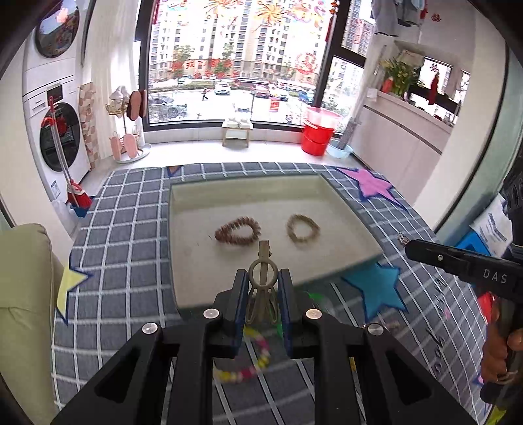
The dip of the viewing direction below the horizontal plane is 41 degrees.
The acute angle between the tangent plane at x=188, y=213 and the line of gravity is 90 degrees.
